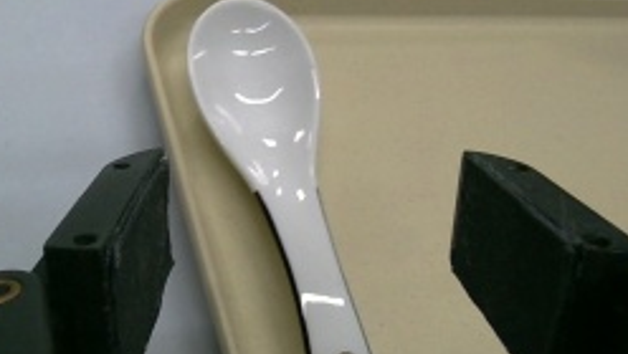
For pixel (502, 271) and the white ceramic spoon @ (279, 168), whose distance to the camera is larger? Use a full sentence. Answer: Of pixel (502, 271) and the white ceramic spoon @ (279, 168), the one with the larger depth is the white ceramic spoon @ (279, 168).
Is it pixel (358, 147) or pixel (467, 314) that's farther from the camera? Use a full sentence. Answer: Comparing pixel (467, 314) and pixel (358, 147), the more distant object is pixel (358, 147).
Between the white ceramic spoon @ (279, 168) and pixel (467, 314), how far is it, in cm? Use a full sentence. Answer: The vector from pixel (467, 314) to the white ceramic spoon @ (279, 168) has a length of 6.7cm.
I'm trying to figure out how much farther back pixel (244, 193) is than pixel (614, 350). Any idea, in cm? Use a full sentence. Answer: How much farther pixel (244, 193) is than pixel (614, 350) from the camera: 8.2cm.
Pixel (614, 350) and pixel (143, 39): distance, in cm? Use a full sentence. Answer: The distance from pixel (614, 350) to pixel (143, 39) is 14.5cm.
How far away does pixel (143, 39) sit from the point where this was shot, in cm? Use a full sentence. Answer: In camera coordinates, pixel (143, 39) has a depth of 16.7cm.
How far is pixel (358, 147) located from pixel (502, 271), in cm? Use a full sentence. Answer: The distance of pixel (358, 147) from pixel (502, 271) is about 9.8cm.
